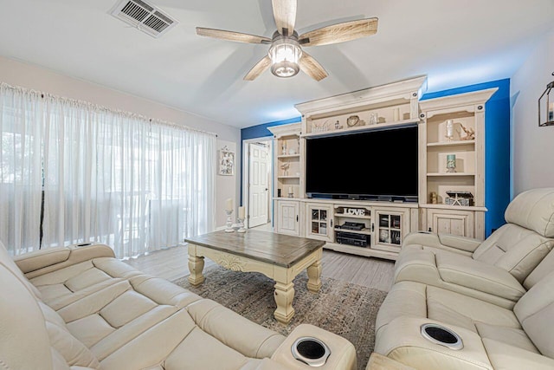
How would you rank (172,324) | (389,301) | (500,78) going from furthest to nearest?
(500,78), (389,301), (172,324)

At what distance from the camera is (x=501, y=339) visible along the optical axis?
38.4 inches

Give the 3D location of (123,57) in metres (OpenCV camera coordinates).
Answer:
(-1.67, -1.39, 2.43)

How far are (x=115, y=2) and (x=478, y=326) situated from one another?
10.2 feet

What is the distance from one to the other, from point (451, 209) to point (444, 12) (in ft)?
7.24

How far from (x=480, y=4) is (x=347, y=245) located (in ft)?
9.81

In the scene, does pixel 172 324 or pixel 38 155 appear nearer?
pixel 172 324

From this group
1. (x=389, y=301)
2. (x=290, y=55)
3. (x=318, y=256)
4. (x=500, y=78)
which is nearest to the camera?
(x=389, y=301)

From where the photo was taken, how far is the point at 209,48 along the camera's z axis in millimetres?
2268

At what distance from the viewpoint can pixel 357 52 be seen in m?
2.32

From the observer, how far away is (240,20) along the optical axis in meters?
1.89

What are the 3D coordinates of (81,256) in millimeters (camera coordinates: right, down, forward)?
(-1561, 568, 1784)

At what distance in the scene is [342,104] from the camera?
3.59m

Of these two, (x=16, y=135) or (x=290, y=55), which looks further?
(x=16, y=135)

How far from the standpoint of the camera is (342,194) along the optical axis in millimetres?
3725

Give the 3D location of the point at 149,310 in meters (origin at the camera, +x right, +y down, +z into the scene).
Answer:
(-0.68, 0.67, 1.19)

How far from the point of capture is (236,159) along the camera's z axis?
5.51m

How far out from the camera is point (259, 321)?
5.90 ft

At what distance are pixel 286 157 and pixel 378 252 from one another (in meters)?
2.43

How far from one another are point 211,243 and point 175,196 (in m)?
2.09

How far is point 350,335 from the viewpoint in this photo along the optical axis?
164 centimetres

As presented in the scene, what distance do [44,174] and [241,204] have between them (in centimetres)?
364
